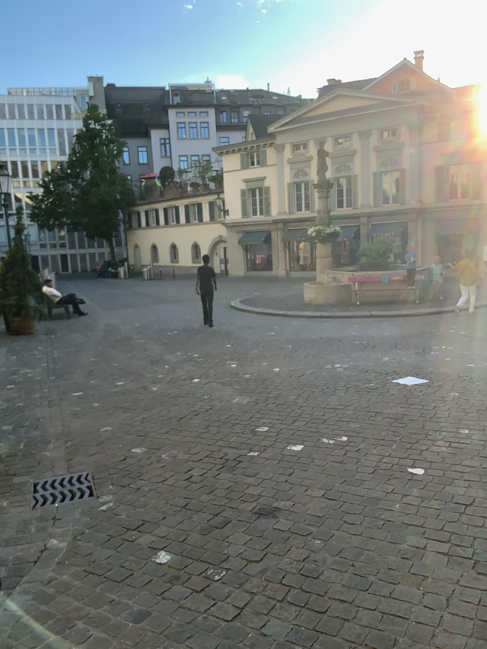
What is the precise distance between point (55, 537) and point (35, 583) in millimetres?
435

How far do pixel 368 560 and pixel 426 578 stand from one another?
25 centimetres

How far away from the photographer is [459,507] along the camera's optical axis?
9.43 feet

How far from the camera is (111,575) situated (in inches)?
93.5

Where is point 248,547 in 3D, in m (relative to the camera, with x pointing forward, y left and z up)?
(2.55, -0.03, -1.08)

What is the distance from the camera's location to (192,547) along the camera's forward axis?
2.58m

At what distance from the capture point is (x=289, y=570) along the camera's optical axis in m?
2.35

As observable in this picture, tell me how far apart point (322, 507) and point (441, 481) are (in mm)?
785

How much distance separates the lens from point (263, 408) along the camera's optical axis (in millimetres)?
4934

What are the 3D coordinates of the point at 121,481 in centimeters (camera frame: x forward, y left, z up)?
(345, 77, -104)

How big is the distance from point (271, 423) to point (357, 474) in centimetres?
123

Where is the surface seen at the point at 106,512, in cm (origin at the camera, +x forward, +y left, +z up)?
(303, 76, -109)

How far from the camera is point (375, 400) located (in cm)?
493

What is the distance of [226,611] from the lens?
6.88 feet

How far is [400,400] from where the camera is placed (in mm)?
4883

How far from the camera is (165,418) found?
15.6ft
